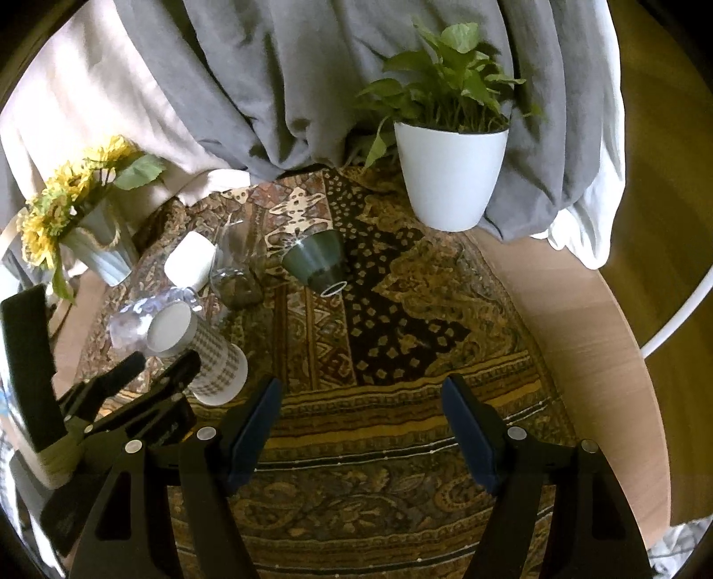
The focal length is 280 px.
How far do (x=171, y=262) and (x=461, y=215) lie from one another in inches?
15.31

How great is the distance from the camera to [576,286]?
279 millimetres

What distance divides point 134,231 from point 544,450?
698 millimetres

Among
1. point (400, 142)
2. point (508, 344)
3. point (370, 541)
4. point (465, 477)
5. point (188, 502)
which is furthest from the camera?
point (400, 142)

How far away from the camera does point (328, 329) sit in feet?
0.924

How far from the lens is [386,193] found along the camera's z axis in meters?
0.410

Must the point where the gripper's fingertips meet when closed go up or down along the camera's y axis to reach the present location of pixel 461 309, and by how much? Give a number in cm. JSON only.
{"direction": "up", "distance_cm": 3.3}

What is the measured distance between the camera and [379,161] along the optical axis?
0.412 m

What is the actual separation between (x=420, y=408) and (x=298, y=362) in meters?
0.123

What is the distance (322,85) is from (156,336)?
1.116 feet

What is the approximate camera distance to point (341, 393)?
23.8cm

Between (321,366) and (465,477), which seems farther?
(321,366)

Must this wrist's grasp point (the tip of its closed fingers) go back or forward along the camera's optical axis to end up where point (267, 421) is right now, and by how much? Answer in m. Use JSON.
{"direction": "back", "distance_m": 0.037}

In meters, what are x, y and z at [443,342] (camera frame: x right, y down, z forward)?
(0.081, 0.035, 0.256)

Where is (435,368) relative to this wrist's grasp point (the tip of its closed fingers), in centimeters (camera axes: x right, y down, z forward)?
(6.9, 2.1, 11.2)

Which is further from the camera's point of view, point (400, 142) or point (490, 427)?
point (400, 142)

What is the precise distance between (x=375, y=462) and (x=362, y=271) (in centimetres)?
21.0

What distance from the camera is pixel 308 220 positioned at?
403 mm

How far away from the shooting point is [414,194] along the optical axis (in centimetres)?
33.4

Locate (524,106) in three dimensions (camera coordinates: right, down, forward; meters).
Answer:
(0.196, -0.237, 0.217)

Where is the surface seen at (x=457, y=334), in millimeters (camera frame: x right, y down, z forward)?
(97, 28, 258)

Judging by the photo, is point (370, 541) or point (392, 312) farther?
point (392, 312)

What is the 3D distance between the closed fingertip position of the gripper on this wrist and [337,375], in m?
0.125

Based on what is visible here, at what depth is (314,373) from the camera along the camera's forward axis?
0.252m

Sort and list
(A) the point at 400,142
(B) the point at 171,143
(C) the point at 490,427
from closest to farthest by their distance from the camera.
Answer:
1. (C) the point at 490,427
2. (A) the point at 400,142
3. (B) the point at 171,143

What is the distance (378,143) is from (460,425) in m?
0.300

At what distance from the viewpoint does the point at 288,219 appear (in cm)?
41.3
